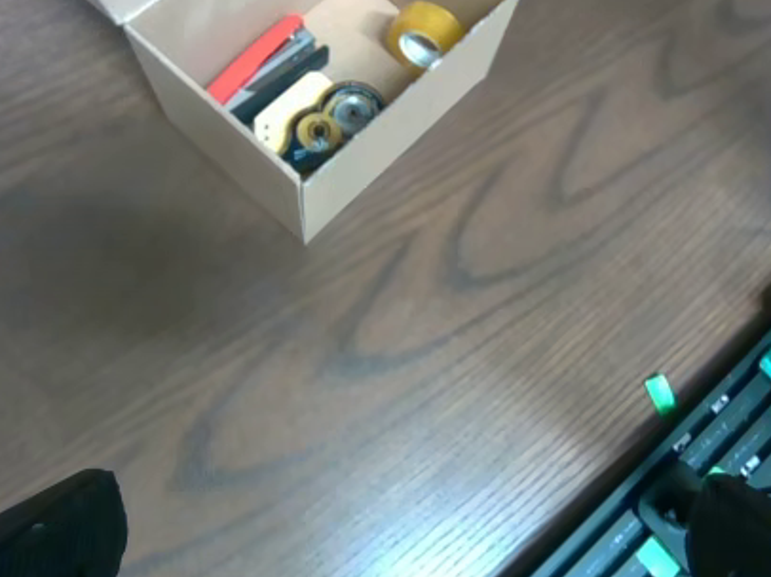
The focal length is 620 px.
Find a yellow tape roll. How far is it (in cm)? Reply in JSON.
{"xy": [424, 31], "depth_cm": 41.2}
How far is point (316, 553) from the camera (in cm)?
36.5
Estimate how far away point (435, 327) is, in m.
0.410
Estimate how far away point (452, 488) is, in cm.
38.4
